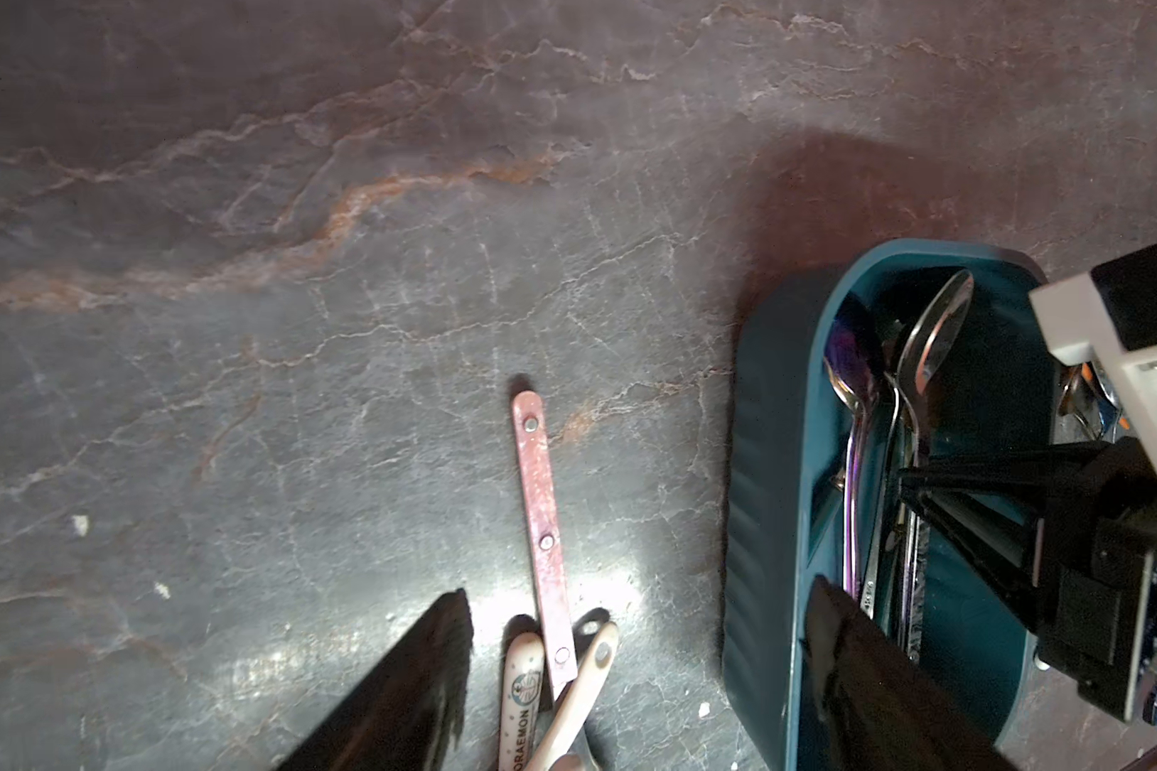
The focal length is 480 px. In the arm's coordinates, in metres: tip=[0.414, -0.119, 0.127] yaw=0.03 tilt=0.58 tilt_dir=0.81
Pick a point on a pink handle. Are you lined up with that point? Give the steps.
Pink handle: at (544, 508)
Going straight down, the gripper lands at: (531, 460)
Gap right in the image ≈ 0.004 m
Gap up in the image ≈ -0.019 m
Image right, in the arm's axes = (cos(yaw), sin(yaw)) = (cos(0.03), sin(0.03)) = (1.000, 0.030)
Image up, in the arm's axes = (-sin(yaw), cos(yaw)) = (-0.030, 1.000)
Move = gap right × image right + gap up × image up = 0.004 × (1.000, 0.030) + (-0.019) × (-0.030, 1.000) = (0.005, -0.019) m
New position = tip + move = (0.414, -0.119) + (0.005, -0.019) = (0.419, -0.138) m
Length of the move = √(0.005² + (-0.019)²) = 0.01965 m
Lined up (within 0.02 m)? 0.01965 < 0.02, so yes
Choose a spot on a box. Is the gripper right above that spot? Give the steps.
Box: at (769, 472)
Going straight down, the gripper lands at: (531, 460)
Gap right in the image ≈ 0.089 m
Gap up in the image ≈ -0.008 m
Image right, in the arm's axes = (cos(yaw), sin(yaw)) = (cos(0.03), sin(0.03)) = (1.000, 0.030)
Image up, in the arm's axes = (-sin(yaw), cos(yaw)) = (-0.030, 1.000)
Move = gap right × image right + gap up × image up = 0.089 × (1.000, 0.030) + (-0.008) × (-0.030, 1.000) = (0.089, -0.005) m
New position = tip + move = (0.414, -0.119) + (0.089, -0.005) = (0.503, -0.124) m
Length of the move = √(0.089² + (-0.005)²) = 0.089 m
Lined up (within 0.02 m)? 0.089 ≥ 0.02, so no
